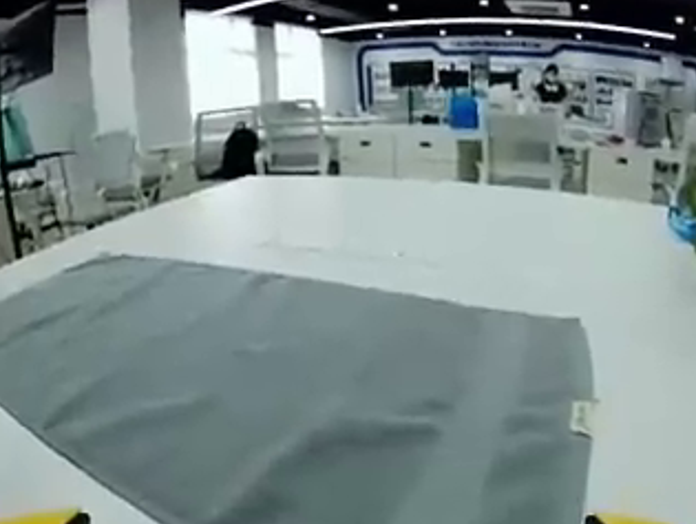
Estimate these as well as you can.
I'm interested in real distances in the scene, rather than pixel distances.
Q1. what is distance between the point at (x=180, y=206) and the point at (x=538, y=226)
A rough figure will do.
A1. 77 cm

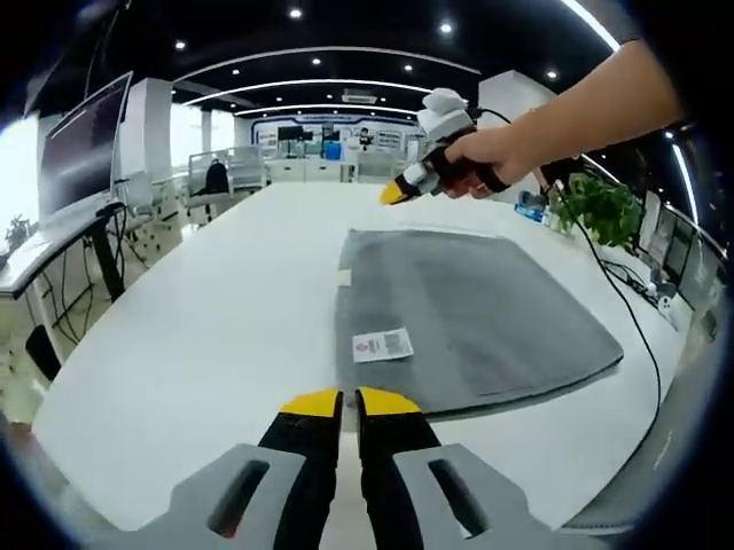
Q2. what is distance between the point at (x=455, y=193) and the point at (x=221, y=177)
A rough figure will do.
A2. 255 cm

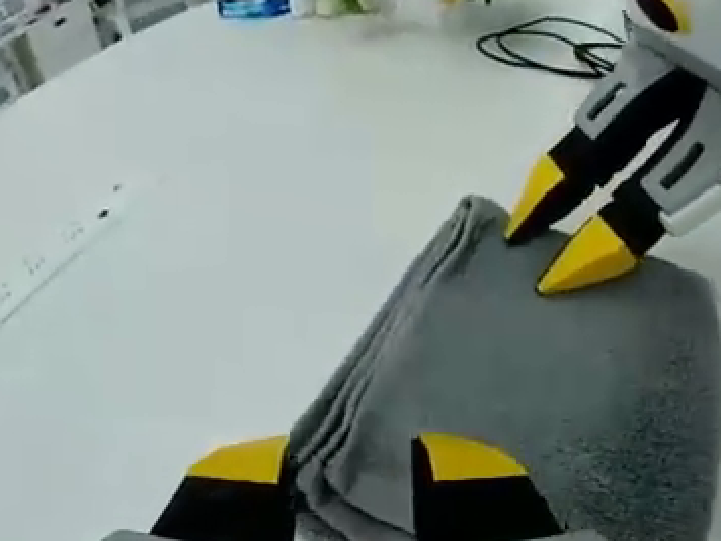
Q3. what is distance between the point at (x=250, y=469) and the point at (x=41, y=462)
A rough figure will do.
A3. 19 cm

